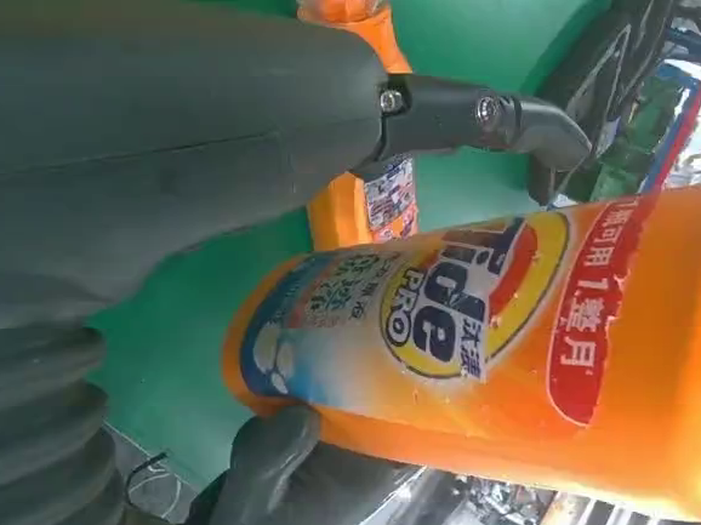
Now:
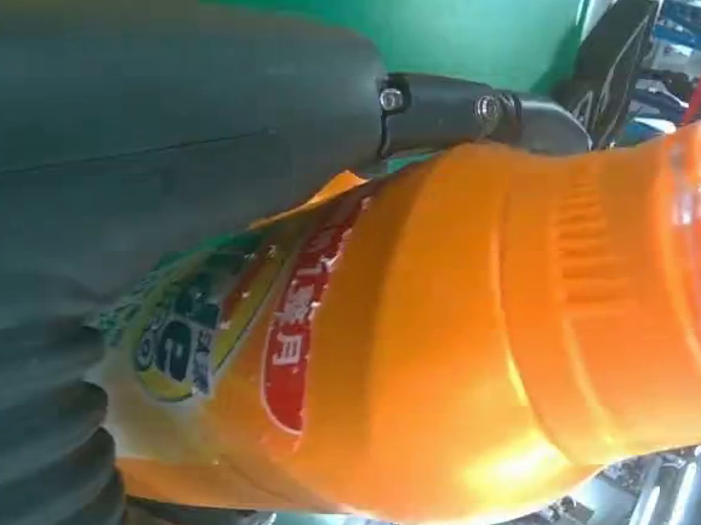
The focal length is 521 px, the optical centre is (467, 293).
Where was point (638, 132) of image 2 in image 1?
[667, 75]
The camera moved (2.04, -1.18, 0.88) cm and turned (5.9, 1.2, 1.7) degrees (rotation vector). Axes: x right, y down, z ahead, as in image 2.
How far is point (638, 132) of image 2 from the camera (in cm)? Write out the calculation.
Match in image 1: (667, 75)
Lens distortion: small
With the camera's turn undone = (667, 75) rotated by (-5.9, -1.2, -1.7) degrees = (642, 132)
Parallax in x = 642 - 638 = 4 px, too small to triangulate
Depth ≈ 225.8 cm
